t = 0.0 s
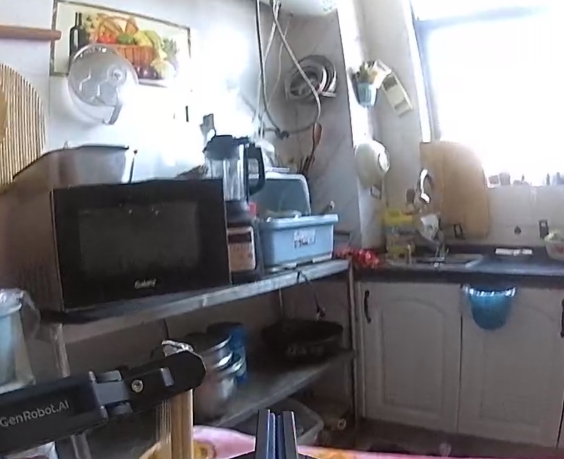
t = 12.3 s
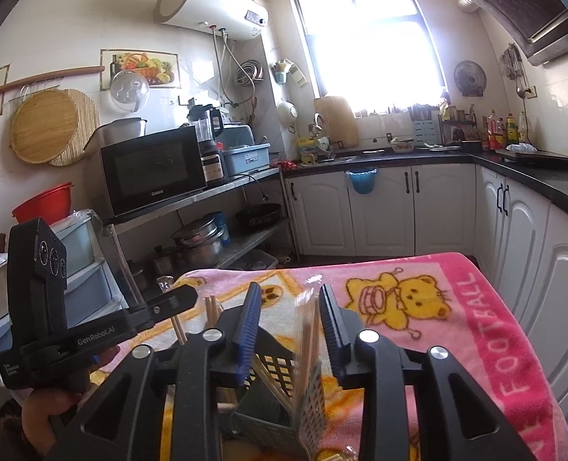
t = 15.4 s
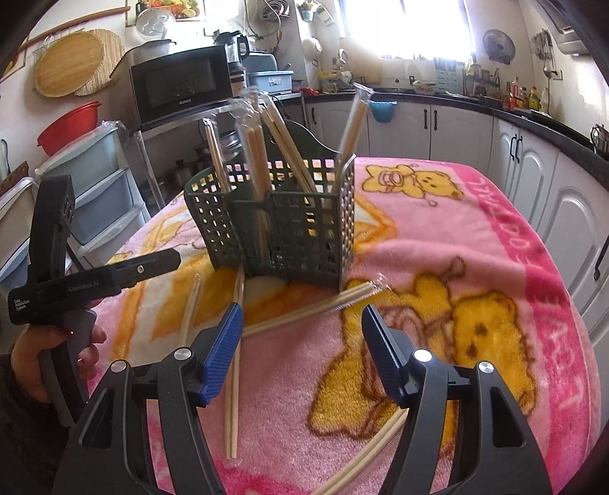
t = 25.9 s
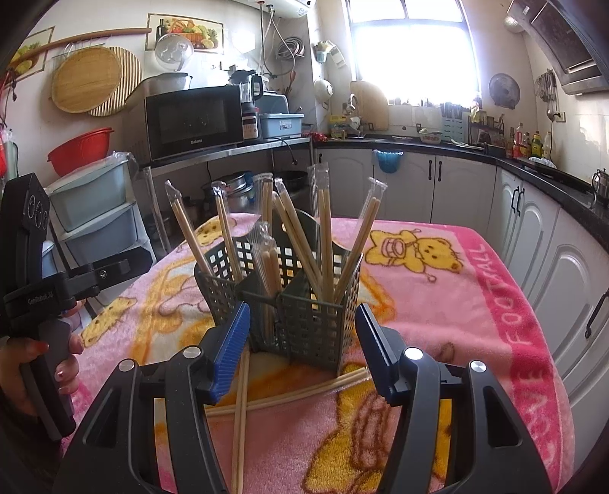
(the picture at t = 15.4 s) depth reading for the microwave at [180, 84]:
0.62 m
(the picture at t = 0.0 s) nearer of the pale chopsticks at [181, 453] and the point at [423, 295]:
The pale chopsticks at [181, 453]
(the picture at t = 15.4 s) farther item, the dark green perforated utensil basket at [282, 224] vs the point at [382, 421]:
The dark green perforated utensil basket at [282, 224]
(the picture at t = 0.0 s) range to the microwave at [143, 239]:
0.92 m
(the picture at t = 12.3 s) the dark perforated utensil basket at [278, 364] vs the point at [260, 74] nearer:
The dark perforated utensil basket at [278, 364]
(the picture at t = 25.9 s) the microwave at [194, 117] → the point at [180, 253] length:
0.55 m
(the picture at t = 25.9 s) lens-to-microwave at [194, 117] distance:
0.72 m
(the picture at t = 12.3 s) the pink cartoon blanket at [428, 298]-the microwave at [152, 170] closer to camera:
The pink cartoon blanket
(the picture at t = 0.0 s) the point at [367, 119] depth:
2.09 m
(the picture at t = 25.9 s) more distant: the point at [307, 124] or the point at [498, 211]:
The point at [307, 124]
